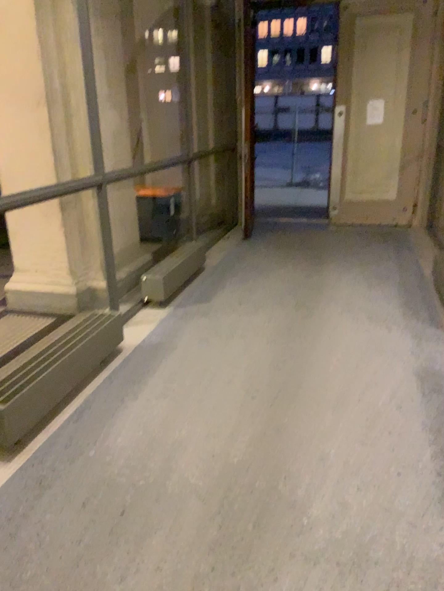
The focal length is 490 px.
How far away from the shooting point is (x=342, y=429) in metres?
2.41

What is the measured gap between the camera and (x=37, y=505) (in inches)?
78.6

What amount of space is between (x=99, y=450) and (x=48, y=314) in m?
1.79

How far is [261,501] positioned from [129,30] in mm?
3950

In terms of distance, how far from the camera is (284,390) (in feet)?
9.03

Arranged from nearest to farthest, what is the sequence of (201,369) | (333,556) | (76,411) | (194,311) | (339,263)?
(333,556)
(76,411)
(201,369)
(194,311)
(339,263)

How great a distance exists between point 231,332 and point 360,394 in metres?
1.07

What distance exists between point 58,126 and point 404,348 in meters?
3.07

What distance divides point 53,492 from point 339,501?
119 cm

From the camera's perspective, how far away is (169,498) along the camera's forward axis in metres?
2.01

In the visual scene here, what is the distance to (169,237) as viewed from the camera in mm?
4941

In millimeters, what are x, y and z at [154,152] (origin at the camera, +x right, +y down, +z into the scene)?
(-650, -1346, 4824)

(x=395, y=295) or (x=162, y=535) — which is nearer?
(x=162, y=535)

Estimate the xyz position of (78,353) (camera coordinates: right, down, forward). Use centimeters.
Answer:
(-79, 36, 273)

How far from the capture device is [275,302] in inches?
155

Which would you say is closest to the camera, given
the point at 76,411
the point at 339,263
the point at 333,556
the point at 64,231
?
the point at 333,556

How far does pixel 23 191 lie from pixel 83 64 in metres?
1.68

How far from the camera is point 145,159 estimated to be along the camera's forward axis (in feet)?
15.6

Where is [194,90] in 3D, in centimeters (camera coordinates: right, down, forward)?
(-27, -202, 498)

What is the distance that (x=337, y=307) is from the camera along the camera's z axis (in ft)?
12.6

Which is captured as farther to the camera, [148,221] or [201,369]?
[148,221]

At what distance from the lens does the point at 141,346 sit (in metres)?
3.28

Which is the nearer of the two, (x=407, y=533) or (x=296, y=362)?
(x=407, y=533)
